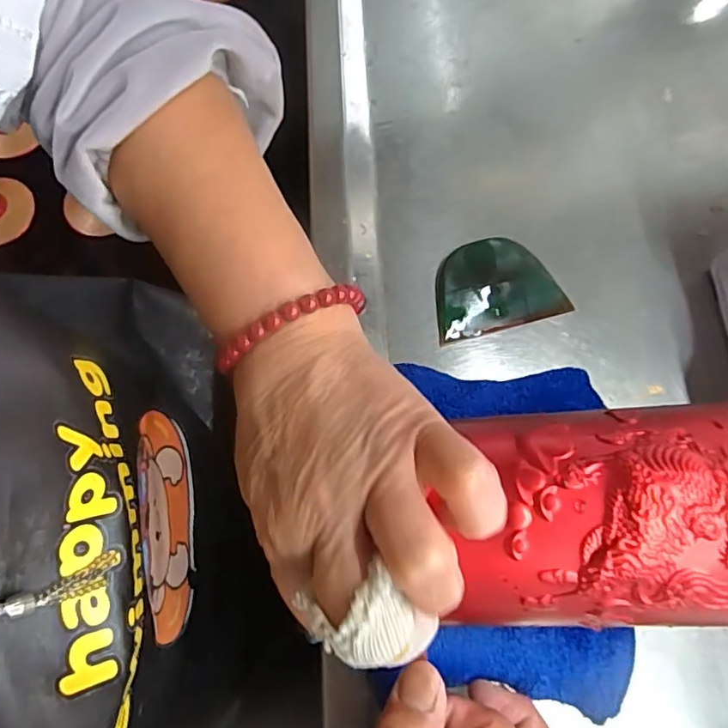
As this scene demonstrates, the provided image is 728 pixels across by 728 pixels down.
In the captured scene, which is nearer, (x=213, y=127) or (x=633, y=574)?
(x=633, y=574)

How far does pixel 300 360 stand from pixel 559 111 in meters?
0.644

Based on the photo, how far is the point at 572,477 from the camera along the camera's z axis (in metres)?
0.209

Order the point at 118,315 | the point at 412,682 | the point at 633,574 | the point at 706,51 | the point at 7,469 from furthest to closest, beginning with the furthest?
the point at 706,51 → the point at 118,315 → the point at 412,682 → the point at 633,574 → the point at 7,469

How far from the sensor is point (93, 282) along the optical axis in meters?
0.415

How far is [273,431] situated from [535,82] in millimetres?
660

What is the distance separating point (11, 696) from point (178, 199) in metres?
0.183

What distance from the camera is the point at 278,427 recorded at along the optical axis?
0.208 meters

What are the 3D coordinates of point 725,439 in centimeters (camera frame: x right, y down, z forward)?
(12.4, 2.7, 21.4)

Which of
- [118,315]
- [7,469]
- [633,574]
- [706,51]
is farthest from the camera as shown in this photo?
[706,51]

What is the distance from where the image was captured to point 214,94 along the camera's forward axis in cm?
23.6

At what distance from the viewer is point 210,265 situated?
0.224m

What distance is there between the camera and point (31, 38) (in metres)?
0.211

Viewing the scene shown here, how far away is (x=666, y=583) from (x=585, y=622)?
0.033 m

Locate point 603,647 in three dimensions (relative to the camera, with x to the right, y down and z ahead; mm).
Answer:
(104, 127, 266)

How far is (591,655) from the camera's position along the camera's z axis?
26.5cm

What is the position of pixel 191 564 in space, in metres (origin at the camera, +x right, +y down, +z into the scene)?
(-0.106, 0.121, 0.334)

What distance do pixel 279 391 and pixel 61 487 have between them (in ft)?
0.273

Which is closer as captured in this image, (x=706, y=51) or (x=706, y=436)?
(x=706, y=436)

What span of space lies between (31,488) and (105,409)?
0.061m

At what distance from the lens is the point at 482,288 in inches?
14.23

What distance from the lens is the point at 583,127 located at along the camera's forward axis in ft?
2.362

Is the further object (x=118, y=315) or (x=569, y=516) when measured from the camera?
(x=118, y=315)
